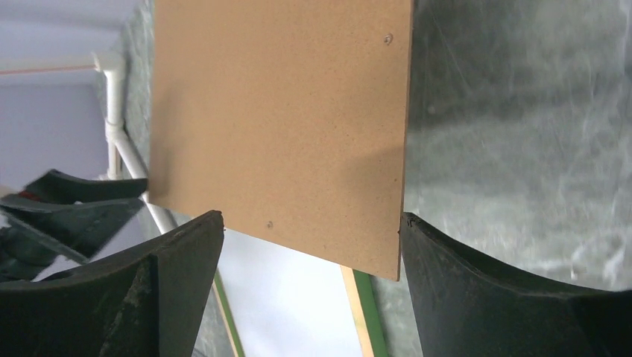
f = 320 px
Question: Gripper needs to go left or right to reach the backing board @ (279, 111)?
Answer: left

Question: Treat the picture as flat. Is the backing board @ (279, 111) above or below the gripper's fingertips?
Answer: above

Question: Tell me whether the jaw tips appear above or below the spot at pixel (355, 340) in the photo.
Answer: above

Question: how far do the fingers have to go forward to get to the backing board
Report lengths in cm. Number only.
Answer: 8.9

